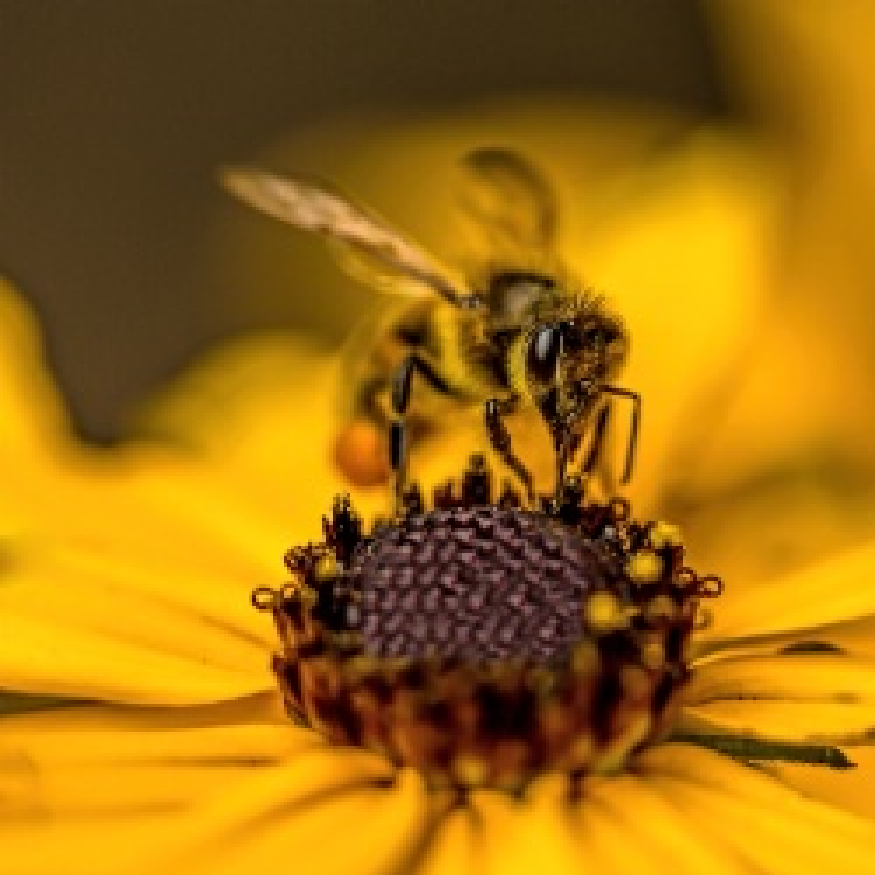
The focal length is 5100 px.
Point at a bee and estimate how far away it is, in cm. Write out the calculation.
Pixel: (467, 323)
Edges: (225, 169), (631, 456)
Size in the image = sqrt((631 - 225)^2 + (456 - 169)^2) = 497 px
Real size: about 1.9 cm
Depth = focal length * real size / size in the image = 5100 * 1.9 / 497 = 19.5 cm
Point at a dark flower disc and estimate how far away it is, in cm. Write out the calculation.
Pixel: (488, 635)
Edges: (281, 635), (691, 631)
Size in the image = sqrt((691 - 281)^2 + (635 - 631)^2) = 410 px
Real size: about 1.4 cm
Depth = focal length * real size / size in the image = 5100 * 1.4 / 410 = 17.4 cm
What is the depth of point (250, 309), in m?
0.249
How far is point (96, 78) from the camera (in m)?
0.275
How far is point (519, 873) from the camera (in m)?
0.168
